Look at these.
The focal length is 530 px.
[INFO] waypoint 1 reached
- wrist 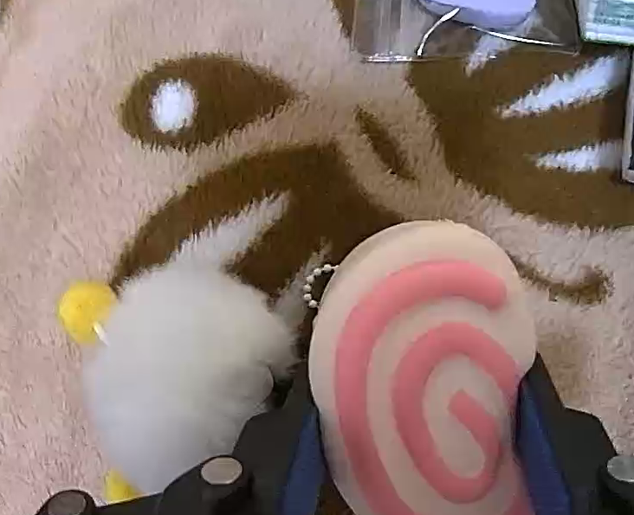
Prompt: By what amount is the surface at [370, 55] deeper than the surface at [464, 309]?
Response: Along the viewing axis, the surface at [370, 55] lies beyond the surface at [464, 309] by 2.6in.

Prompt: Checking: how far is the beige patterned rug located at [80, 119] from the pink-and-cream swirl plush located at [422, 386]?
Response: Between the beige patterned rug located at [80, 119] and the pink-and-cream swirl plush located at [422, 386], the distance is 6.1in.

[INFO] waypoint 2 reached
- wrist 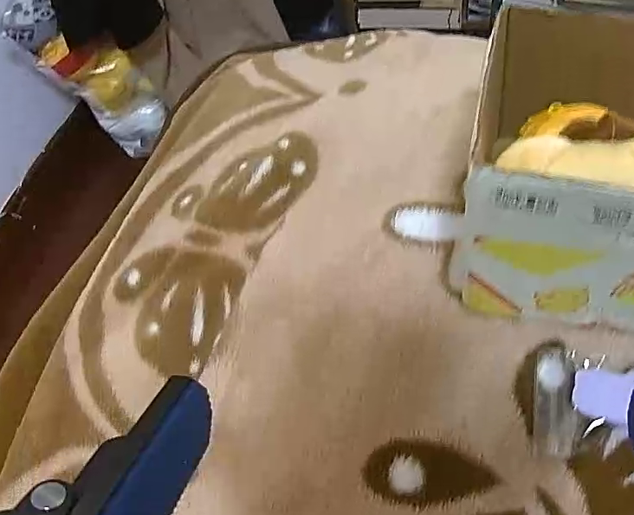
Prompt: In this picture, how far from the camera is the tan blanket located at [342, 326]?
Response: The tan blanket located at [342, 326] sits 11.5in from the camera.

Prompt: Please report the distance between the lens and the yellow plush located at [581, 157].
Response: The camera sees the yellow plush located at [581, 157] at a depth of 9.4in.

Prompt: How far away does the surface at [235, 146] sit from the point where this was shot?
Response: The distance from the camera to the surface at [235, 146] is 16.5in.

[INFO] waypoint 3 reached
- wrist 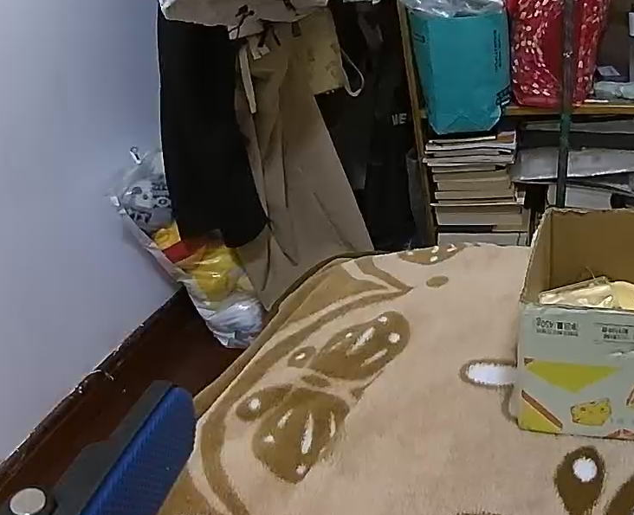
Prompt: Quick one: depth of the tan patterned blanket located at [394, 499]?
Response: The range from the camera to the tan patterned blanket located at [394, 499] is 12.7in.

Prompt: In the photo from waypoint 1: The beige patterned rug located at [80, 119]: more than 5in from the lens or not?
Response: yes

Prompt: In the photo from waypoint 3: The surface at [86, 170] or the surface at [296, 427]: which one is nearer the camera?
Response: From the camera's viewpoint, the closer of the surface at [86, 170] and the surface at [296, 427] is the surface at [296, 427].

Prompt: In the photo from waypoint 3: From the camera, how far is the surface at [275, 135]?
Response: The range from the camera to the surface at [275, 135] is 42.5in.

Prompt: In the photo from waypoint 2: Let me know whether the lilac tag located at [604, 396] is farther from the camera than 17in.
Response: no

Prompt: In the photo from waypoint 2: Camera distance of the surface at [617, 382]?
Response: Along the camera's viewing axis, the surface at [617, 382] is 9.1in out.

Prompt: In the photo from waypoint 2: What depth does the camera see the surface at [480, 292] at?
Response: The estimated depth of the surface at [480, 292] from the camera is 10.1in.

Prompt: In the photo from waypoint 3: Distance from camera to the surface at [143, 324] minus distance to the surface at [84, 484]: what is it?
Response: The surface at [143, 324] is more remote from the camera than the surface at [84, 484] by 46.9in.

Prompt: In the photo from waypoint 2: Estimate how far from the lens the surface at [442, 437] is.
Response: The range from the camera to the surface at [442, 437] is 9.7in.

